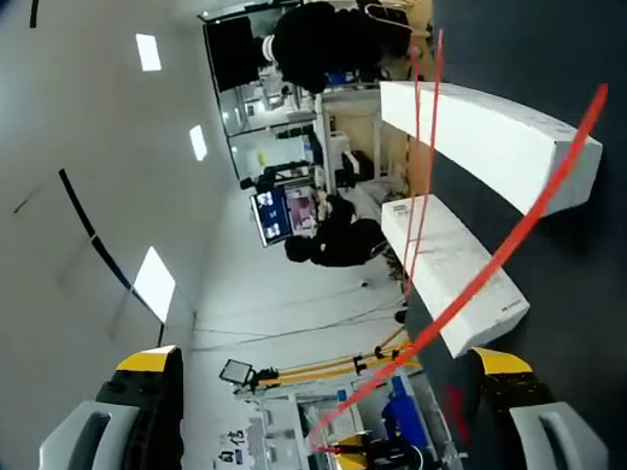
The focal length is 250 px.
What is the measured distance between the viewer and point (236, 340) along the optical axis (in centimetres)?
262.3

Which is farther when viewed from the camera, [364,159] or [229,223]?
[229,223]

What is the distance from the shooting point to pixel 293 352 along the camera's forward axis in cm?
242.2

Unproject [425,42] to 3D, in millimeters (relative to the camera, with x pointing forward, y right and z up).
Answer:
(1231, 731, 1316)

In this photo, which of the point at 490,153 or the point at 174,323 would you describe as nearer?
the point at 490,153

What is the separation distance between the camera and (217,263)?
3.765m

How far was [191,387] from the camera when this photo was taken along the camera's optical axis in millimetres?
2180

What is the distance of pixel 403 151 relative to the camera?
6.815ft

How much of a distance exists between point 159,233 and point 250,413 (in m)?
2.170

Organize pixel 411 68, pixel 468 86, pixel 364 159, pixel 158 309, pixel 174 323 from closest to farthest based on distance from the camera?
1. pixel 468 86
2. pixel 411 68
3. pixel 158 309
4. pixel 174 323
5. pixel 364 159

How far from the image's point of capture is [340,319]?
104.47 inches

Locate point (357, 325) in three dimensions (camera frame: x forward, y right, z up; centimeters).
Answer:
(255.5, 46.3, -96.7)

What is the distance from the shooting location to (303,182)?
325.0 centimetres

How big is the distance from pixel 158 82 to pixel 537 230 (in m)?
4.055

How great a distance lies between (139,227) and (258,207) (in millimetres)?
1291

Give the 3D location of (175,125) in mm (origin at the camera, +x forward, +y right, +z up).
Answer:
(3243, -2136, 1685)

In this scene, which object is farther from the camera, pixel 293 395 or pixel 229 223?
pixel 229 223

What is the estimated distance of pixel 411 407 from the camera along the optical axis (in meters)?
1.353

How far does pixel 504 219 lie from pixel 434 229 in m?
0.118

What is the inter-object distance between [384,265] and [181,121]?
12.618 feet

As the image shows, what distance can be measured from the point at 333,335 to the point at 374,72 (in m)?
2.688

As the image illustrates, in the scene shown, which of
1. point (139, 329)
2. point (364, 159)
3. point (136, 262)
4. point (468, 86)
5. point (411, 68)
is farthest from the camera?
point (364, 159)

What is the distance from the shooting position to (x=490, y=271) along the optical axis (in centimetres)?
7.0
